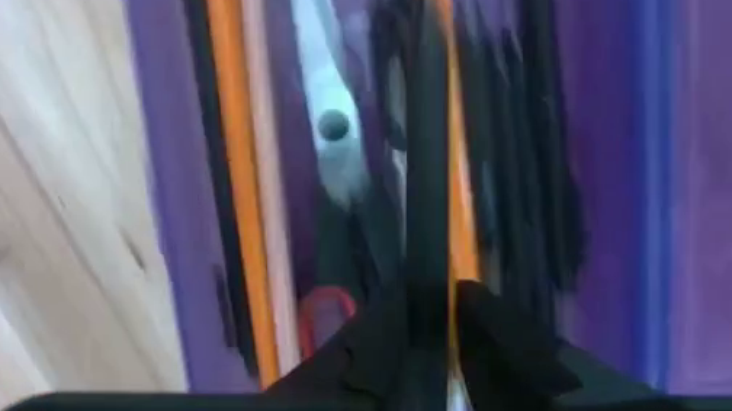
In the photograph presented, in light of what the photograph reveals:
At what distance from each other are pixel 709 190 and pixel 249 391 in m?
0.185

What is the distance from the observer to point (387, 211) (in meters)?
0.159

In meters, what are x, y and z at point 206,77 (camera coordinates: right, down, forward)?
(-0.051, -0.041, 0.155)

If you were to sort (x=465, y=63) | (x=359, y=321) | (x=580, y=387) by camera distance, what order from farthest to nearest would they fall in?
(x=465, y=63), (x=359, y=321), (x=580, y=387)

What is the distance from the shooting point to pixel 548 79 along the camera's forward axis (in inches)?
6.20

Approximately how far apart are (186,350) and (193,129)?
78mm

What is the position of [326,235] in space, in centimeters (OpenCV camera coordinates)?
(-1.3, 1.0, 16.2)

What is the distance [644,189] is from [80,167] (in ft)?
0.628

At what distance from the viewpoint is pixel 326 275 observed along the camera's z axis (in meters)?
0.163

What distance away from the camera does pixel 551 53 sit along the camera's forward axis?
0.157m

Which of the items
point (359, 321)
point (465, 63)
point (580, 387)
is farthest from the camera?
point (465, 63)

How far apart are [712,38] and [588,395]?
0.534ft

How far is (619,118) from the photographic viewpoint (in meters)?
0.156

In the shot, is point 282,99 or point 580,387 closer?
point 580,387

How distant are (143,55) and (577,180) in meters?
0.152

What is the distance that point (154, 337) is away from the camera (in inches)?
6.76

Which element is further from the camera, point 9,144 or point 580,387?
point 9,144

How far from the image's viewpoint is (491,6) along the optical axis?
0.527 feet

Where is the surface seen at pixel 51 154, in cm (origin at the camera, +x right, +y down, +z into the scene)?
(-10.6, -1.7, 16.4)

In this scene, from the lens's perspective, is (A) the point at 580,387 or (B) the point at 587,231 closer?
(A) the point at 580,387

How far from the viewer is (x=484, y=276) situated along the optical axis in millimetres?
157

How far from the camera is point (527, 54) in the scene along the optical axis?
158mm
